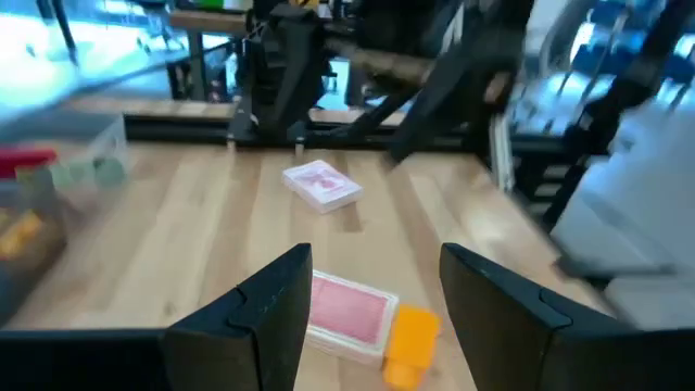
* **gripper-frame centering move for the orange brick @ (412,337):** 4 cm right / 13 cm down.
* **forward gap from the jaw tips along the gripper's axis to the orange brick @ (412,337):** 11 cm.
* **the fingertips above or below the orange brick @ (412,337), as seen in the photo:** Above.
